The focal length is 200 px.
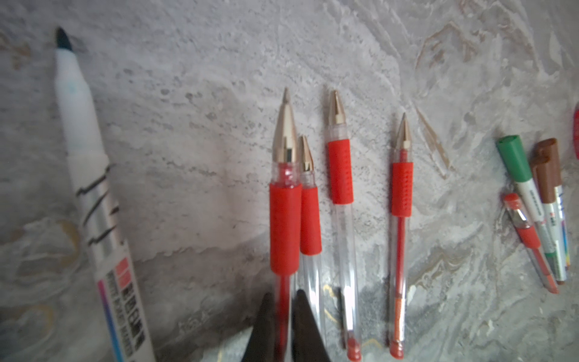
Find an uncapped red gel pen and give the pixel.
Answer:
(283, 225)

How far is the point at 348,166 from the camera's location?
9.9 cm

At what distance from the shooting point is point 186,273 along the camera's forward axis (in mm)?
84

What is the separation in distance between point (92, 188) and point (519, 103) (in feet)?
0.94

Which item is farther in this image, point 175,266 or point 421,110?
point 421,110

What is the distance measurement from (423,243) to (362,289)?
5.6 cm

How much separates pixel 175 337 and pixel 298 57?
12.6 cm

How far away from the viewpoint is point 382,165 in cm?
11.9

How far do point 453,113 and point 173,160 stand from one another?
0.17 m

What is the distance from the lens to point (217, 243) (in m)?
0.09

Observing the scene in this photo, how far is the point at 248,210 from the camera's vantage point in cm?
9.1

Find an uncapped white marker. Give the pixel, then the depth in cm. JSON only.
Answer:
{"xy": [90, 194], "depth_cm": 6.3}

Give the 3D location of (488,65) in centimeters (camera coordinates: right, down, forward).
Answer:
(15.1, -8.4, 15.0)

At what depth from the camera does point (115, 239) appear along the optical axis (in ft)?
0.22

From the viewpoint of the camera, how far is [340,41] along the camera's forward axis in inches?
4.02

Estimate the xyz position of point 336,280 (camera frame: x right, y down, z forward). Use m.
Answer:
(0.029, 0.049, 0.113)

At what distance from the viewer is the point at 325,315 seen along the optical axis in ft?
0.36

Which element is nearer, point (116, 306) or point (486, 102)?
point (116, 306)

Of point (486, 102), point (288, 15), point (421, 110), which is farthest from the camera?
point (486, 102)
